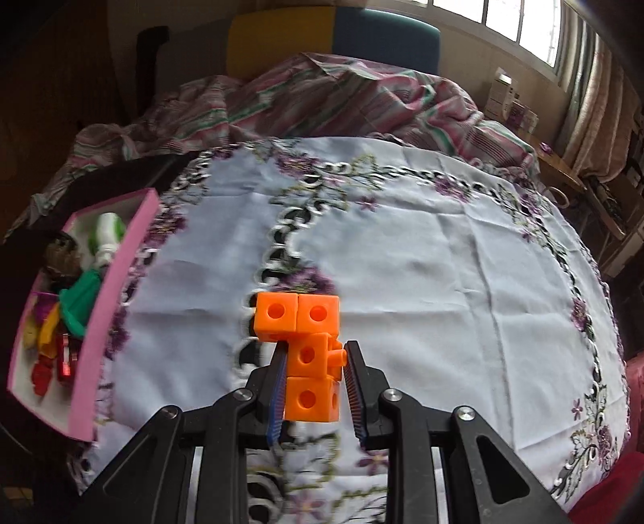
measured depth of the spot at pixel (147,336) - 18 centimeters
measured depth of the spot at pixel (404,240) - 25 centimeters
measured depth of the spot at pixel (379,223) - 27 centimeters
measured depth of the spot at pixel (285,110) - 48 centimeters
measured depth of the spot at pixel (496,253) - 25 centimeters
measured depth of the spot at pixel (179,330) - 19 centimeters
